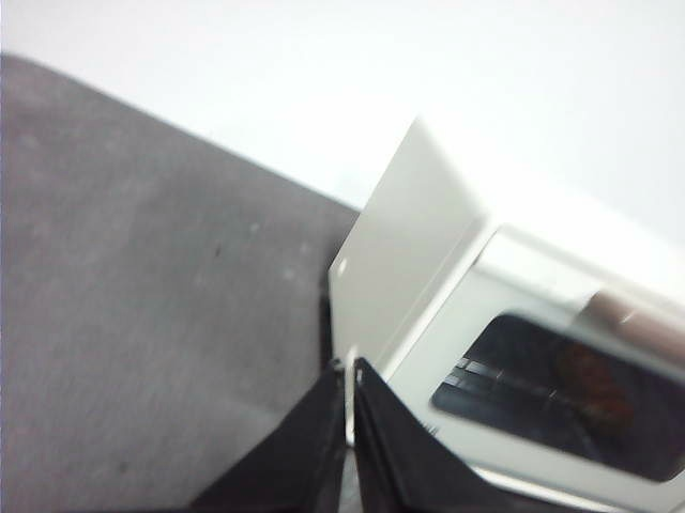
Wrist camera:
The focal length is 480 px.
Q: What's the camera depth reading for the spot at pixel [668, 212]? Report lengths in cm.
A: About 78 cm
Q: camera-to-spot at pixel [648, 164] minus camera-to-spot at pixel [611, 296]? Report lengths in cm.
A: About 46 cm
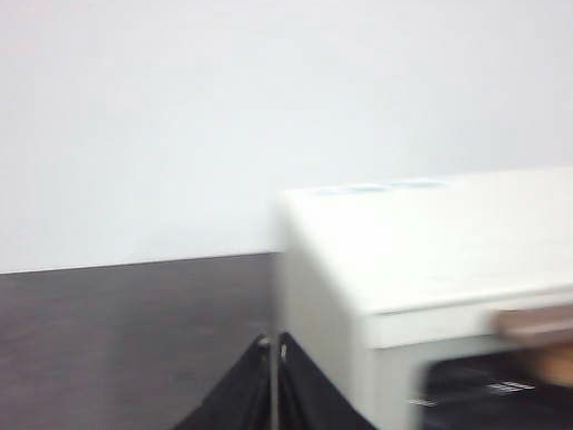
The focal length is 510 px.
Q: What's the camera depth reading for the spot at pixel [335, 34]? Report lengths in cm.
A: About 69 cm
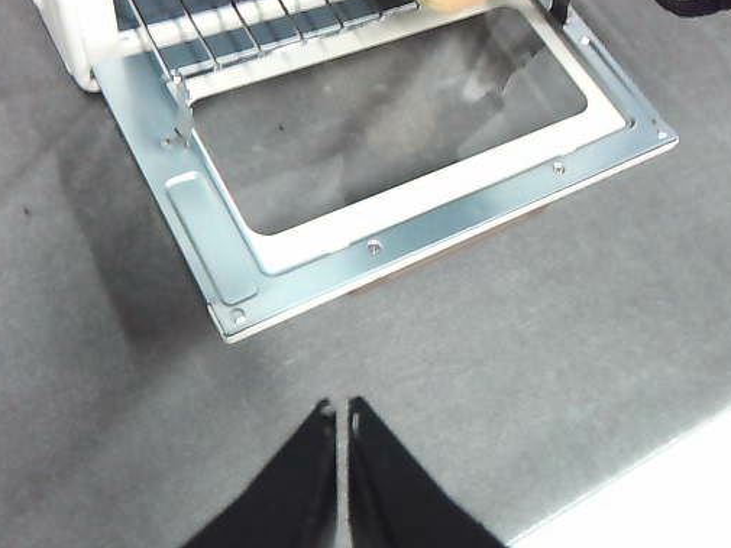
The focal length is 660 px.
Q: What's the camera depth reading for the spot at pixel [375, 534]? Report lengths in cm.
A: About 8 cm
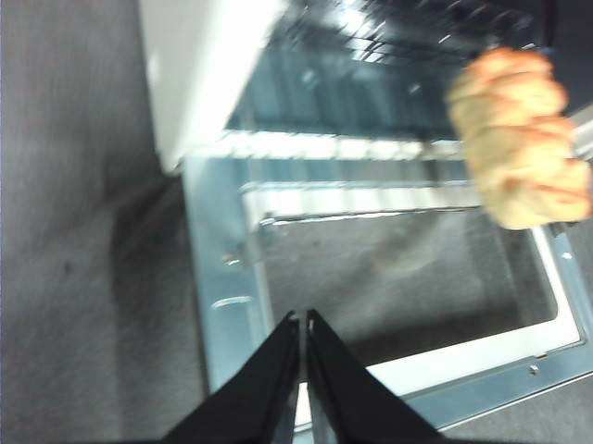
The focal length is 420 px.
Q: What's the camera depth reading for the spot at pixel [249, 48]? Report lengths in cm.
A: About 15 cm
